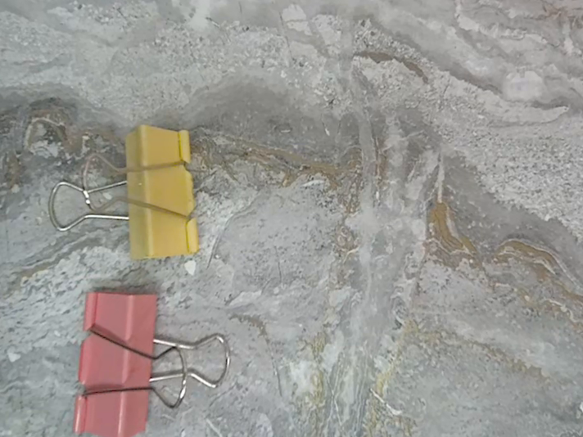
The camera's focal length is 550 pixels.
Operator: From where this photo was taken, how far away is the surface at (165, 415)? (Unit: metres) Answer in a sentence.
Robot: In this image, the depth of the surface at (165, 415) is roughly 0.239 m.
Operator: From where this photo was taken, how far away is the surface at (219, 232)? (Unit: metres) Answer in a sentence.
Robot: In this image, the depth of the surface at (219, 232) is roughly 0.250 m.
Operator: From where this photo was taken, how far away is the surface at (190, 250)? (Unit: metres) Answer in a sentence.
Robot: In this image, the depth of the surface at (190, 250) is roughly 0.240 m.
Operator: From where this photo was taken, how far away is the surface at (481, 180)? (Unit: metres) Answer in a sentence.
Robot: In this image, the depth of the surface at (481, 180) is roughly 0.276 m.
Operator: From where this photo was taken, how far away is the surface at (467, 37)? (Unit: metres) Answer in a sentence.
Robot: In this image, the depth of the surface at (467, 37) is roughly 0.282 m.
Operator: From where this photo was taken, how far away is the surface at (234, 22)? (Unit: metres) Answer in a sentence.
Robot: In this image, the depth of the surface at (234, 22) is roughly 0.260 m.
